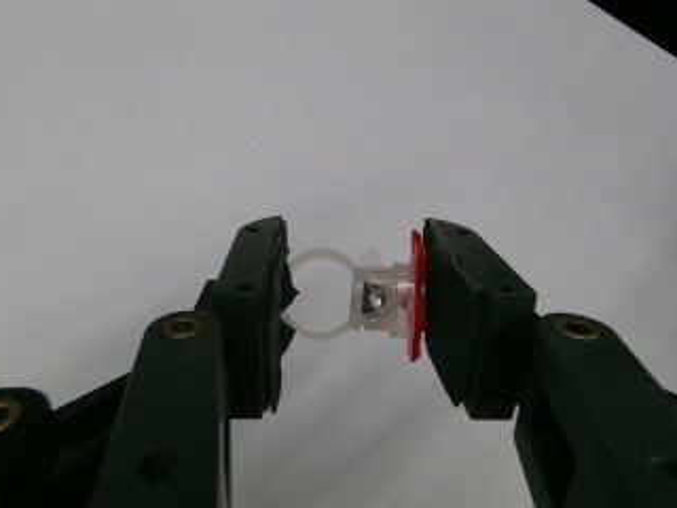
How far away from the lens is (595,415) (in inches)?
2.28

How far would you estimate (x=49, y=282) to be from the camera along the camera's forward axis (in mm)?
148

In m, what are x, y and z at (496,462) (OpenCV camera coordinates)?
(0.051, 0.068, 0.150)

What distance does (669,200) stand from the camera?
23.9 cm

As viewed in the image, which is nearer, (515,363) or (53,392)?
(515,363)

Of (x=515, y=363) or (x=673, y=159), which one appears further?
(x=673, y=159)

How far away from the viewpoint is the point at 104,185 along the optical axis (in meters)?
0.173

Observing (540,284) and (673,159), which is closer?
(540,284)

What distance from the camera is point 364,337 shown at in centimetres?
16.3

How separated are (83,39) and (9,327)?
145 mm

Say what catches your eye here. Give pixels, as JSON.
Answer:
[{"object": "small clear plastic ring", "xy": [322, 293]}]

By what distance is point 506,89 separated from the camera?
26.0 cm

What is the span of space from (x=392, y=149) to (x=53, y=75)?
154mm

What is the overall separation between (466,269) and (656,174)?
8.77 inches

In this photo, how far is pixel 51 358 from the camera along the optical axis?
0.448ft

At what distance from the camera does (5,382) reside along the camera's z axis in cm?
13.1

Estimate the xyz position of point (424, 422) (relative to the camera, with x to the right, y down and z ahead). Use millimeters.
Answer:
(28, 55, 152)

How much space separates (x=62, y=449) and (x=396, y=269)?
0.236 ft
